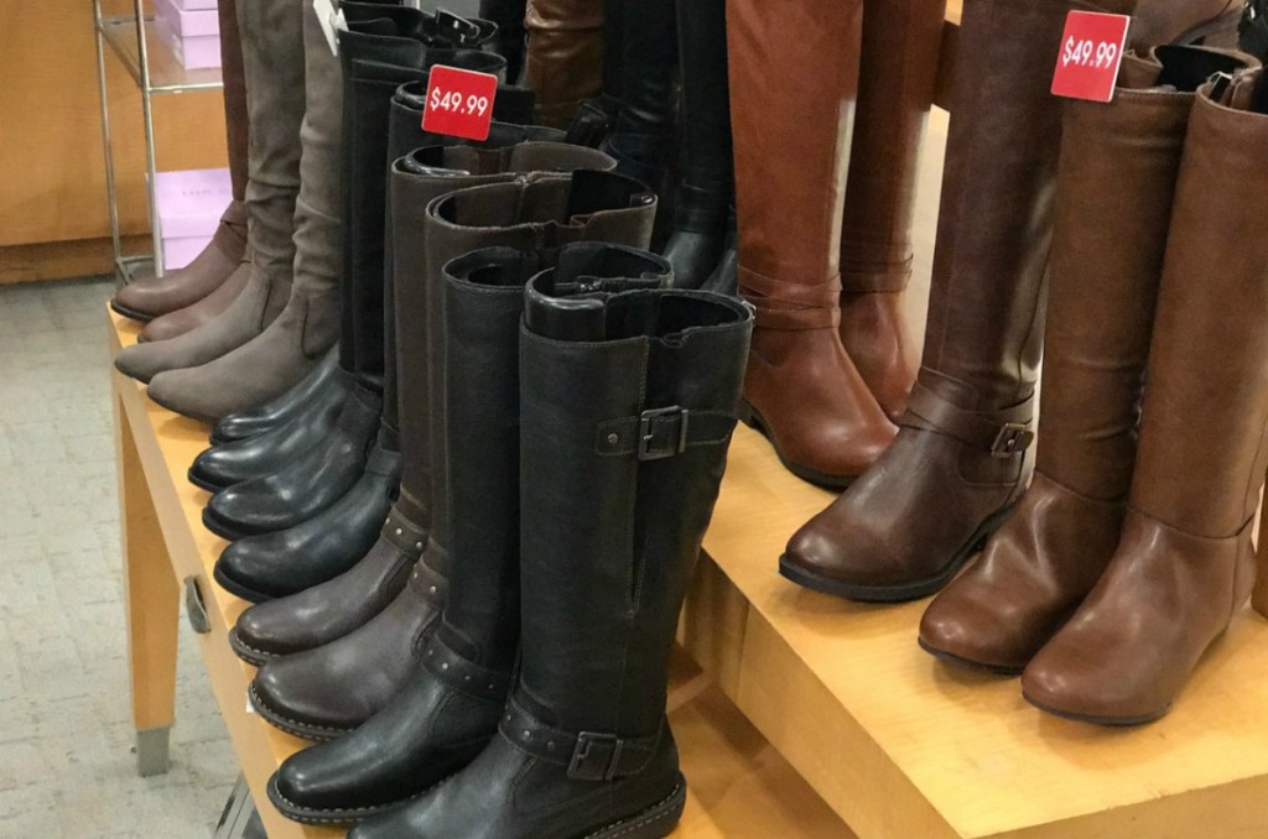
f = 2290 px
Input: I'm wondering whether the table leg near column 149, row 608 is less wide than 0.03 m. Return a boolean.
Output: false
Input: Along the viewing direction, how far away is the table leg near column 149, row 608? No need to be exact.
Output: approximately 2.5 m
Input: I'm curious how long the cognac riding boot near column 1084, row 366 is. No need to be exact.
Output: approximately 0.4 m
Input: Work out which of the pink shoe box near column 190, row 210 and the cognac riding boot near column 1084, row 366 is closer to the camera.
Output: the cognac riding boot
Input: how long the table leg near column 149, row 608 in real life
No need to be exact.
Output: approximately 0.4 m
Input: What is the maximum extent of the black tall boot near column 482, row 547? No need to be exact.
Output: approximately 0.4 m
